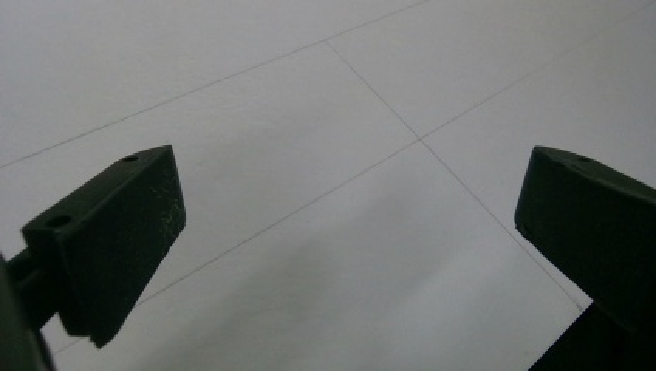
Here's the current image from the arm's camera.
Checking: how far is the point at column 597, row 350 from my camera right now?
Approximately 14.0 cm
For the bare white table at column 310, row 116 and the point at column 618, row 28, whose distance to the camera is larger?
The point at column 618, row 28
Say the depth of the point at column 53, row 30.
Approximately 19.9 cm
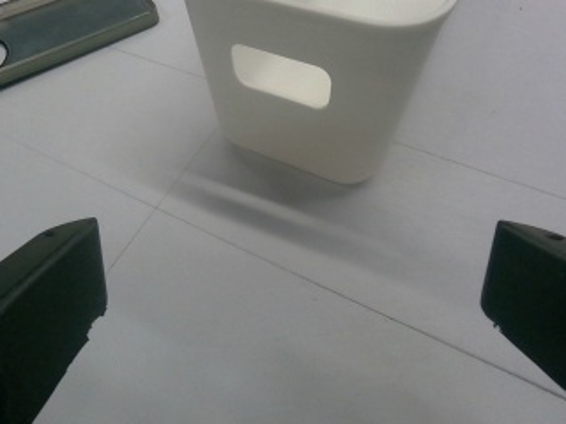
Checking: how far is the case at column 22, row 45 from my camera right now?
Approximately 25.5 cm
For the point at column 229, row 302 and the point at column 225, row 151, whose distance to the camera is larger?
The point at column 225, row 151
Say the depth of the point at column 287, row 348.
Approximately 15.9 cm
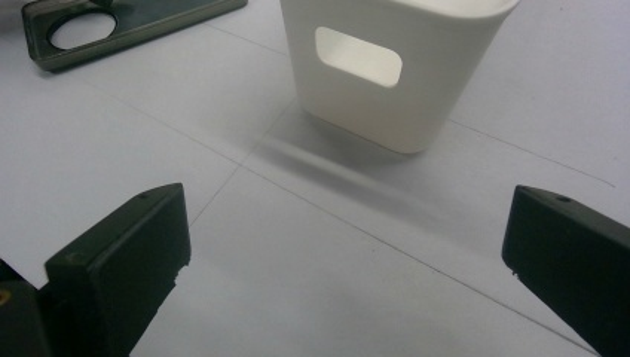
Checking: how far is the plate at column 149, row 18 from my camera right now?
Approximately 26.1 cm
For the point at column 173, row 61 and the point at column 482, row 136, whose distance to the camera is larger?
The point at column 173, row 61
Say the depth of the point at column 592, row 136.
Approximately 19.6 cm
